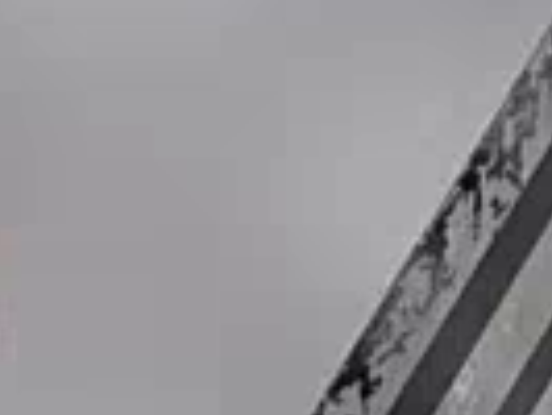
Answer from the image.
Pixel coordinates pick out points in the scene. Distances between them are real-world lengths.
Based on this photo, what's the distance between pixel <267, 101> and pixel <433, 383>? That's roughly 2.583 m.
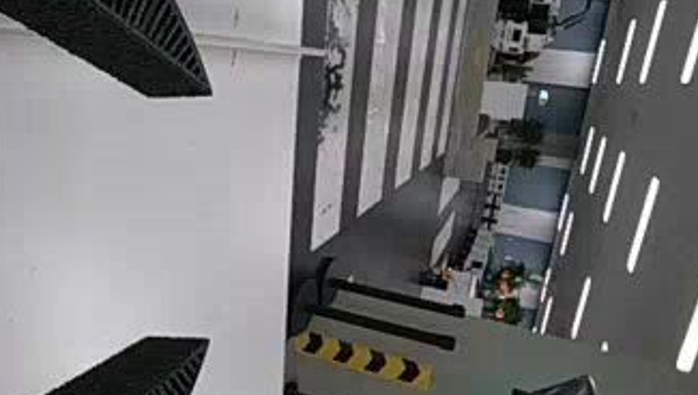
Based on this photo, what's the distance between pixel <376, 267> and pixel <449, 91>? That's roughly 2.855 m.
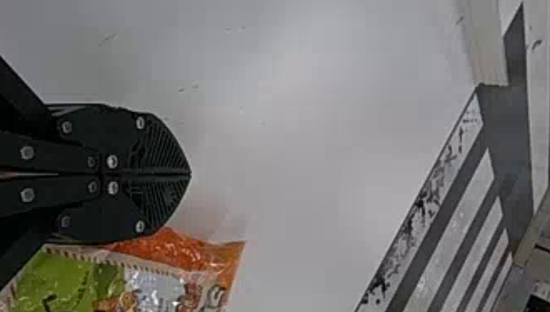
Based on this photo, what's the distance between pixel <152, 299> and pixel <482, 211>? That's roughly 3.804 m.
